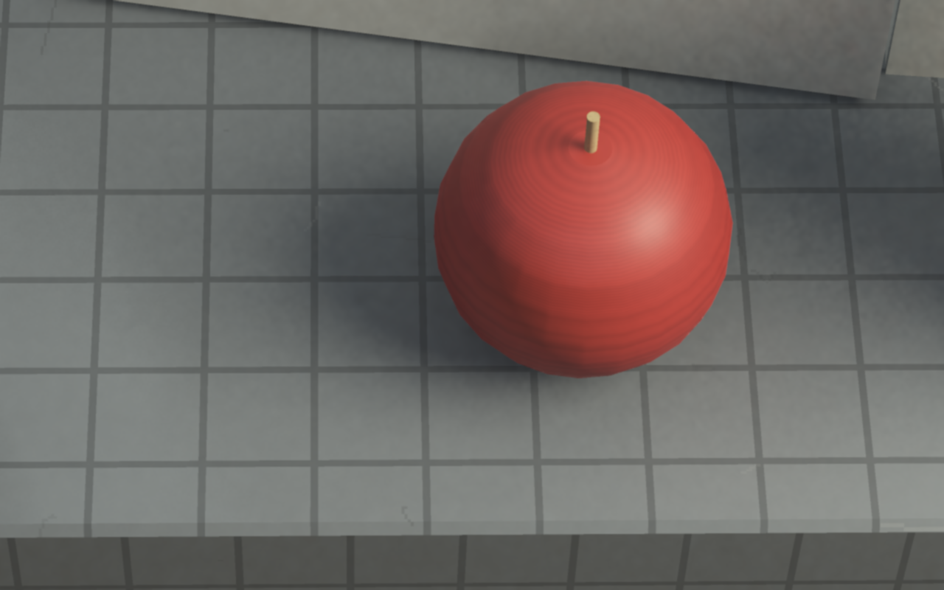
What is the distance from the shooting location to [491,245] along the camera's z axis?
701 millimetres

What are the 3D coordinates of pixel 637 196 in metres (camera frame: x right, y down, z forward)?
(0.032, -0.019, 0.697)

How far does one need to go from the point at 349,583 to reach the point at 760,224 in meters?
0.12

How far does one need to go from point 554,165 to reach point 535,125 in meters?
0.01

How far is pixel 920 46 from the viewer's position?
0.78 meters

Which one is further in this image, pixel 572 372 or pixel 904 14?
pixel 904 14

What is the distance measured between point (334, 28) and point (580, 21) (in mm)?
55

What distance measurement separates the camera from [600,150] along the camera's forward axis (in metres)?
0.70

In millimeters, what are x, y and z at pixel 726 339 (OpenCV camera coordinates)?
(53, 9, 743)

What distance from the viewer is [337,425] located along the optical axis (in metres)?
0.73

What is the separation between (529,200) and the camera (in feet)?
2.29

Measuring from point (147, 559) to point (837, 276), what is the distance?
156 mm

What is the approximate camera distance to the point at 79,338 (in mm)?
739

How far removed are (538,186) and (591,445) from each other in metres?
0.06

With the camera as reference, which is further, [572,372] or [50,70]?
[50,70]

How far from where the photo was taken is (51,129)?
30.26 inches

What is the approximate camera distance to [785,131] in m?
0.77

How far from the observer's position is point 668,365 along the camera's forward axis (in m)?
0.74

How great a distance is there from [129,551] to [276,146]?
10.0 cm

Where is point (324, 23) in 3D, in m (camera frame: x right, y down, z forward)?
(-0.032, -0.059, 0.781)
